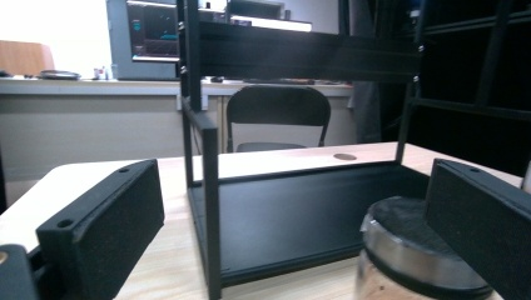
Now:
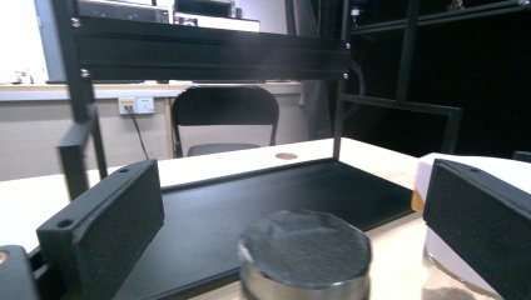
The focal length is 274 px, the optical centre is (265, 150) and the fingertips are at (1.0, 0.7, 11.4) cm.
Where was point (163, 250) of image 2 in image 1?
[236, 234]
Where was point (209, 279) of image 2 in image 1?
[285, 262]
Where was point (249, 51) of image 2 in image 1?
[317, 52]
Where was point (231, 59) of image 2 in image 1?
[302, 59]
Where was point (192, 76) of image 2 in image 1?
[263, 75]
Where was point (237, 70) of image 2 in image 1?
[308, 71]
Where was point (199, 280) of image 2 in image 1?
[275, 263]
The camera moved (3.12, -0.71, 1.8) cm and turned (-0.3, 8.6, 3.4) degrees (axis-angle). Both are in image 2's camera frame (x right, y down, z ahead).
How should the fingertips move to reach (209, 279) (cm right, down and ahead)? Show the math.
In image 1: (285, 262)
Lens distortion: small
With the camera's turn undone = (285, 262) rotated by (0.3, -8.6, -3.4) degrees = (250, 260)
Parallax in x = 250 - 209 = 41 px
Pixels from centre = 250 - 265 = -15 px
Depth = (focal length · move right - pixels from centre · move ahead) / parallax = (274 · 3.12 - (-15) · 1.8) / 41 = (854.88 - (-27)) / 41 = 881.88 / 41 = 21.5 cm
Right of the camera = (x - centre x) · depth / focal length = (209 - 265) · 21.5 / 274 = -4.4 cm
Down from the camera = (y - centre y) · depth / focal length = (279 - 150) · 21.5 / 274 = 10.1 cm
Offset = (right, down, depth) - fingertips = (-4.4, 10.1, 21.5) - (1.0, 0.7, 11.4) = (-5.4, 9.4, 10.1) cm
Would closing now pinch that exact spot? no
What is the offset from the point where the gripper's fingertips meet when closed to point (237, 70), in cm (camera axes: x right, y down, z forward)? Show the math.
In image 1: (308, 71)
Lens distortion: small
With the camera's turn undone = (308, 71) rotated by (0.3, -8.6, -3.4) degrees = (262, 69)
Parallax in x = 262 - 237 = 25 px
Pixels from centre = 262 - 265 = -3 px
Depth = (focal length · move right - pixels from centre · move ahead) / parallax = (274 · 3.12 - (-3) · 1.8) / 25 = (854.88 - (-5.4)) / 25 = 860.28 / 25 = 34.4 cm
Right of the camera = (x - centre x) · depth / focal length = (237 - 265) · 34.4 / 274 = -3.5 cm
Down from the camera = (y - centre y) · depth / focal length = (70 - 150) · 34.4 / 274 = -10.0 cm
Offset = (right, down, depth) - fingertips = (-3.5, -10.0, 34.4) - (1.0, 0.7, 11.4) = (-4.5, -10.7, 23.0) cm
Would closing now pinch that exact spot? no
